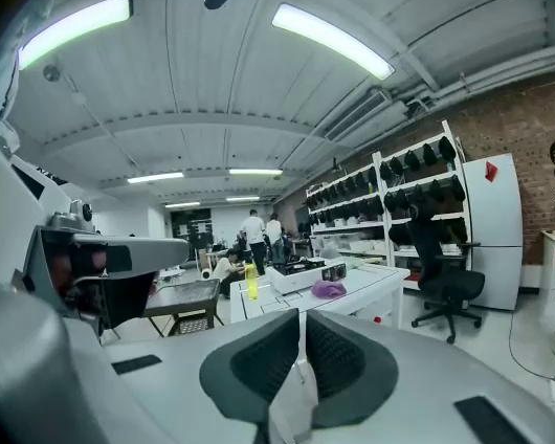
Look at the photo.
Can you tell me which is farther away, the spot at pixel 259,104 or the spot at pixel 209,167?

spot at pixel 209,167

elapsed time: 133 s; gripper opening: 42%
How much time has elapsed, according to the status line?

133 s

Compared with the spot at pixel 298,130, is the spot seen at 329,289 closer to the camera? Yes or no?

Yes

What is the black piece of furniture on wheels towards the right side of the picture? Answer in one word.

chair

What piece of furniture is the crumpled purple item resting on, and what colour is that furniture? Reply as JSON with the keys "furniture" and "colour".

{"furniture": "table", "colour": "white"}

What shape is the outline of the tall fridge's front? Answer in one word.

rectangular

